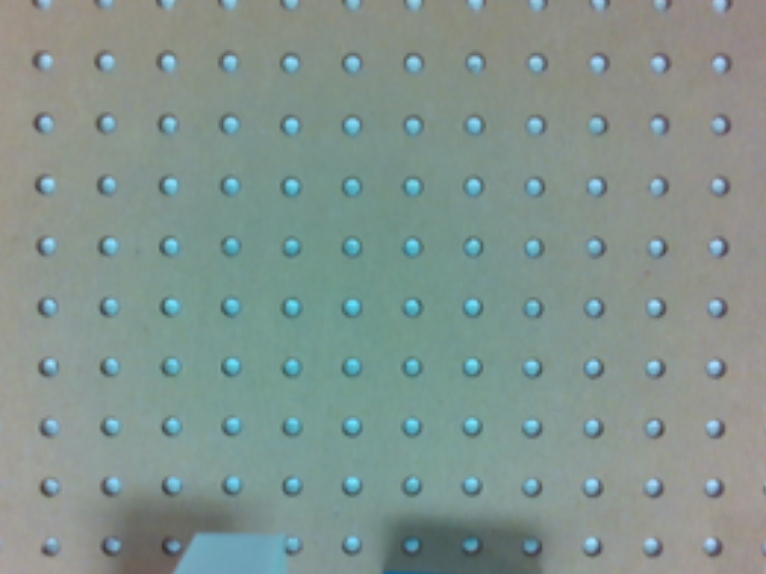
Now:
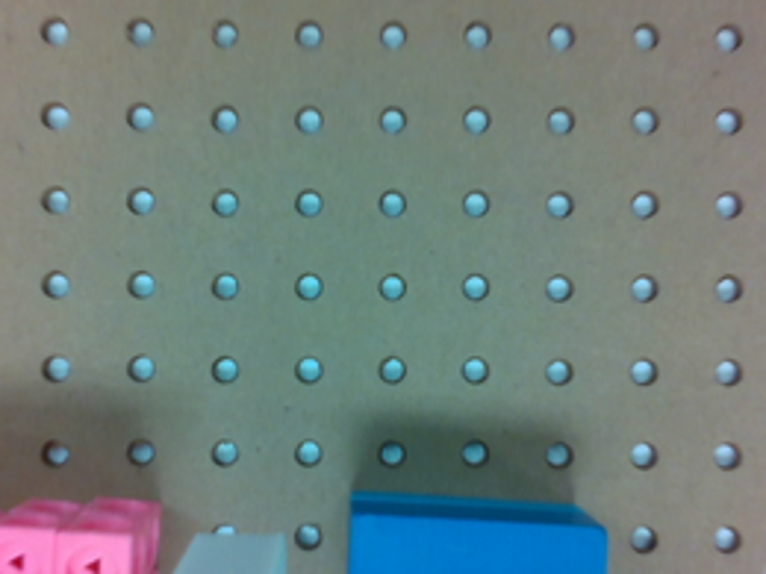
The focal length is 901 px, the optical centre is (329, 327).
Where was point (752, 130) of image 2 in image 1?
[671, 313]
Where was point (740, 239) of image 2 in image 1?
[662, 391]
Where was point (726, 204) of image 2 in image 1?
[652, 365]
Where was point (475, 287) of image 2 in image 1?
[471, 424]
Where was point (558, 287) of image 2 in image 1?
[531, 424]
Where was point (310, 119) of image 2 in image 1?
[352, 304]
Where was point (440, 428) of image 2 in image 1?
[446, 526]
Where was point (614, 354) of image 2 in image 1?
[571, 474]
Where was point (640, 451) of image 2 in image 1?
[590, 543]
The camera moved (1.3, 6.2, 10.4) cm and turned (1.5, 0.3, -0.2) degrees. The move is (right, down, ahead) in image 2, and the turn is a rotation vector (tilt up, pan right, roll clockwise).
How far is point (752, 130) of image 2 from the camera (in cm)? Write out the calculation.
In image 1: (671, 313)
Lens distortion: small
With the camera's turn undone = (671, 313) rotated by (-1.5, -0.3, 0.2) degrees = (666, 338)
Parallax in y = 338 - 130 = 208 px
Pixels from centre = 338 - 327 = 11 px
Depth = (focal length * move down - pixels from centre * move ahead) / parallax = (901 * 6.2 - 11 * 10.4) / 208 = (5586.2 - 114.4) / 208 = 5471.8 / 208 = 26.3 cm
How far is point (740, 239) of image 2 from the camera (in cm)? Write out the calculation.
In image 1: (662, 391)
Lens distortion: small
With the camera's turn undone = (662, 391) rotated by (-1.5, -0.3, 0.2) degrees = (657, 416)
Parallax in y = 416 - 239 = 177 px
Pixels from centre = 416 - 327 = 89 px
Depth = (focal length * move down - pixels from centre * move ahead) / parallax = (901 * 6.2 - 89 * 10.4) / 177 = (5586.2 - 925.6) / 177 = 4660.6 / 177 = 26.3 cm
